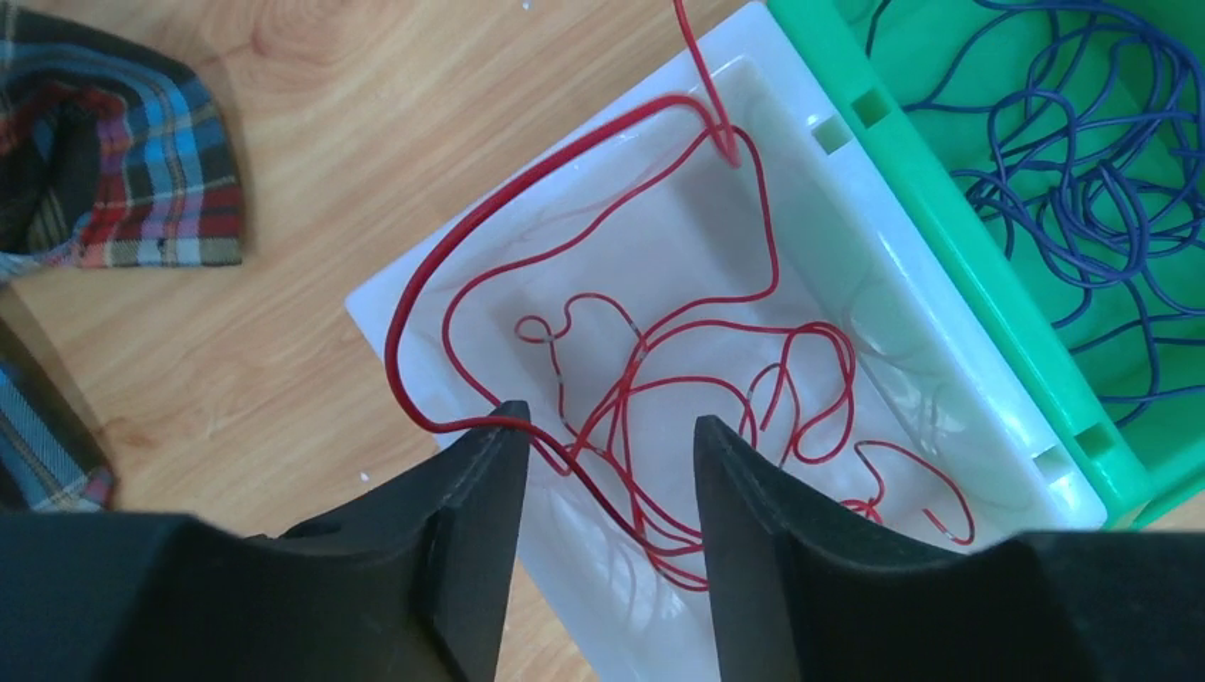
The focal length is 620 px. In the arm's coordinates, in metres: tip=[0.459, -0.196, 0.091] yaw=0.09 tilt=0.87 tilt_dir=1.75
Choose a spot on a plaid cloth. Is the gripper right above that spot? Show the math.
Plaid cloth: pixel (118, 181)
Going straight down, the gripper lands at: (632, 399)
Gap right in the picture ~ -0.188 m
Gap up in the picture ~ 0.076 m
Picture right, in the arm's axes = (cos(yaw), sin(yaw)) = (cos(0.09), sin(0.09)) = (0.996, 0.090)
Picture up, in the arm's axes = (-sin(yaw), cos(yaw)) = (-0.090, 0.996)
Move = gap right * picture right + gap up * picture up = -0.188 * (0.996, 0.090) + 0.076 * (-0.090, 0.996) = (-0.194, 0.059) m
Goal = tip + move = (0.459, -0.196) + (-0.194, 0.059) = (0.265, -0.137) m
Distance to move = sqrt((-0.194)**2 + 0.059**2) = 0.203 m
Lined up (within 0.02 m)? 0.203 >= 0.02, so no
